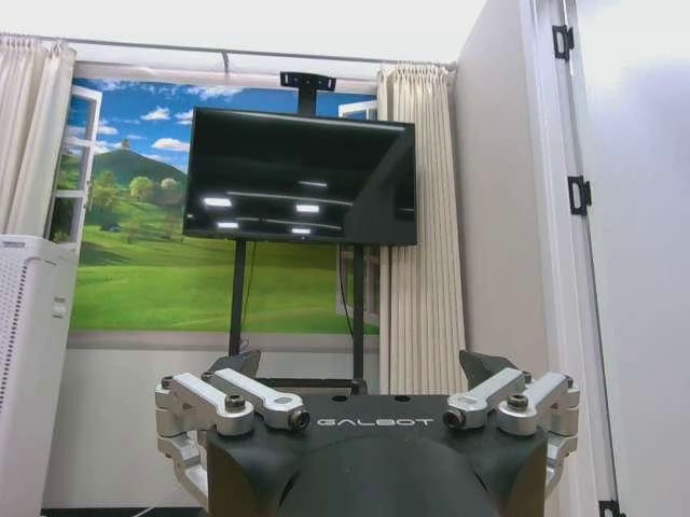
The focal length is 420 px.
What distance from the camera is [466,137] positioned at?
6.471 ft

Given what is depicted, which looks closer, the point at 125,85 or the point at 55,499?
the point at 55,499

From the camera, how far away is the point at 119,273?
1906 mm

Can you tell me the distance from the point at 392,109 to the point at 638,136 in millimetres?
1050

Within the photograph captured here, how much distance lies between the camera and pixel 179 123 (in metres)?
2.070

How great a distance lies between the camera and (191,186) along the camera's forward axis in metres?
1.716

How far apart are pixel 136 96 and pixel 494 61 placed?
168.2 centimetres

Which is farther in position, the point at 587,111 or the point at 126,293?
the point at 126,293

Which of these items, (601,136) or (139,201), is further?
(139,201)

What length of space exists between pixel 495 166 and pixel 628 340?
2.606 feet

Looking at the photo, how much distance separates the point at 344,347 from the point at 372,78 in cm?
137.5

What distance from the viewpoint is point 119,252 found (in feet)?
6.312

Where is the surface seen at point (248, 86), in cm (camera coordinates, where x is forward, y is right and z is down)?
(214.0, -46.5, -90.0)

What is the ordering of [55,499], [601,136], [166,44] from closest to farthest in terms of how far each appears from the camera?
1. [601,136]
2. [55,499]
3. [166,44]

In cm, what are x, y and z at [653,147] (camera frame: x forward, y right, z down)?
(134.3, 100.9, -37.4)

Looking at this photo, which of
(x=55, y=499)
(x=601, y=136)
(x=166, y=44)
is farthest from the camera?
(x=166, y=44)

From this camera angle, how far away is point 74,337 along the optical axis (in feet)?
6.025

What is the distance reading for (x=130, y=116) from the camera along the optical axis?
205.6 cm

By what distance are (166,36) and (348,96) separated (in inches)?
39.50

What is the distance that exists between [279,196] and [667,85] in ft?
4.650

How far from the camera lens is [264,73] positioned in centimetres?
216.3

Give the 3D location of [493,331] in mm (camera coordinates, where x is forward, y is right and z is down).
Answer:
(1637, 596, 265)

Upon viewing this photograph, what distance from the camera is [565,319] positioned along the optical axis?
1.219 m
